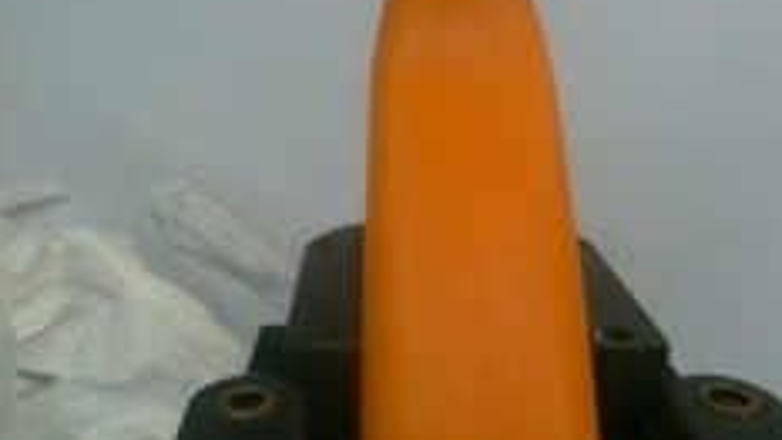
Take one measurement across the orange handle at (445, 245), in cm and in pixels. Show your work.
Physical size: about 2.3 cm
Edges: (367, 245), (575, 245)
Size in the image = 575 - 367 = 208 px
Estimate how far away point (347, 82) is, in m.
0.231
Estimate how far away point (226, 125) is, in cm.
22.4
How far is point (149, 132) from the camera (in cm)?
22.5
